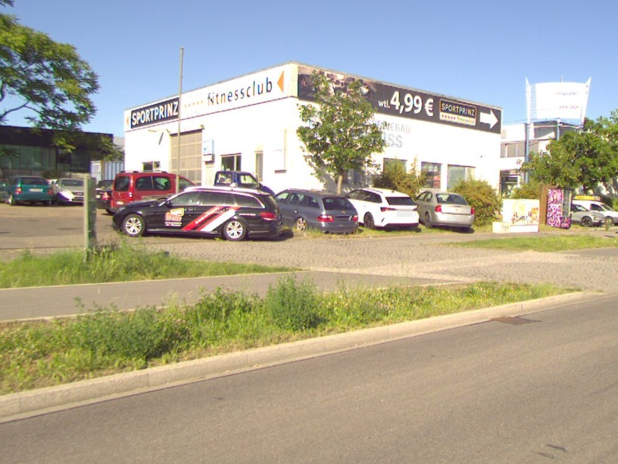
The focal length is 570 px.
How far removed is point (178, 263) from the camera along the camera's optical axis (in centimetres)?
1041

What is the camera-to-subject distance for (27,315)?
6.64 meters

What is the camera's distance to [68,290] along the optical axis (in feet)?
26.9

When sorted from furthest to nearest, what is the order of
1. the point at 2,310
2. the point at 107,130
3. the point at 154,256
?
the point at 107,130, the point at 154,256, the point at 2,310

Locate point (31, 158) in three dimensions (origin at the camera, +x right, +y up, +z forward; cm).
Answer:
(-2117, 542, 4431)

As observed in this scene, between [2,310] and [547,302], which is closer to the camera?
[2,310]

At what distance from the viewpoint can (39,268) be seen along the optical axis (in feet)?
30.5

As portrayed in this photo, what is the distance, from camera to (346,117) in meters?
21.5

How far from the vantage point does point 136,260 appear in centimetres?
1037

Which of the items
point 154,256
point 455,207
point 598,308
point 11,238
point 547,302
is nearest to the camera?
point 598,308

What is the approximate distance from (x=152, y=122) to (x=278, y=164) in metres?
13.5

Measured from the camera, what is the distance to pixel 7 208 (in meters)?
24.6

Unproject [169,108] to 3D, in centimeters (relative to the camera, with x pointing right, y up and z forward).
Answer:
(-766, 654, 3156)

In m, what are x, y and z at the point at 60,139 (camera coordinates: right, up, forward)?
(-17.18, 6.18, 39.99)

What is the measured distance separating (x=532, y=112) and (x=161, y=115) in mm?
47277

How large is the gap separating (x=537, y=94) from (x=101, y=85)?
48.0m

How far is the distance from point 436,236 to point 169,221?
8.77 metres

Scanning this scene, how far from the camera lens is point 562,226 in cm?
2476

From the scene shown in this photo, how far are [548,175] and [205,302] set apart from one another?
2894 cm

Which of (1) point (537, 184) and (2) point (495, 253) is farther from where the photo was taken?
(1) point (537, 184)

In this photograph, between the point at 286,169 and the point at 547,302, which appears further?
the point at 286,169

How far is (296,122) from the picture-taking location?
2313cm

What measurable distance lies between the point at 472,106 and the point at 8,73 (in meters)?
28.2
